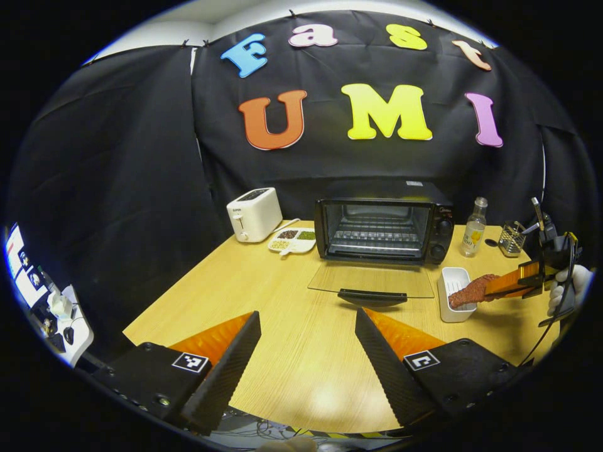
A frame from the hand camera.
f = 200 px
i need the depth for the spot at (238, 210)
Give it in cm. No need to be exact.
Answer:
~63 cm.
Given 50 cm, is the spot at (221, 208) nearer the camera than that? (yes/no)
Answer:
No.
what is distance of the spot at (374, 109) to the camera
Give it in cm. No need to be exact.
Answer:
~63 cm.
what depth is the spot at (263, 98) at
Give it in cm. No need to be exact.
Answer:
~69 cm.
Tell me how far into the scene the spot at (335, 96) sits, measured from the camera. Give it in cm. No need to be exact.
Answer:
~64 cm.
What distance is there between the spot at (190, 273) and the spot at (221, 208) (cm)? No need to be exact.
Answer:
~48 cm.
